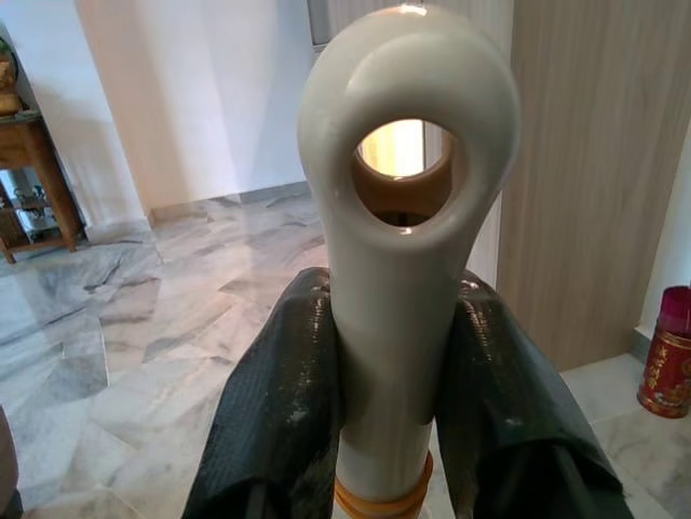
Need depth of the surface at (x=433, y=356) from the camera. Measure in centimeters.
I'd say 7.3 centimeters.
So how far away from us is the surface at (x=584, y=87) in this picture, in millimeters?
Estimated at 829 millimeters.
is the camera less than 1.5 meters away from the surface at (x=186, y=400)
Yep
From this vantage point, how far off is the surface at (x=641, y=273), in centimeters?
Somewhere near 107.5 centimeters.
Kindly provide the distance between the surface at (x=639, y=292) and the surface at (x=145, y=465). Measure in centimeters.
127.3 centimeters
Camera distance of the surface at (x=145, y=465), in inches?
It's 39.8 inches away.
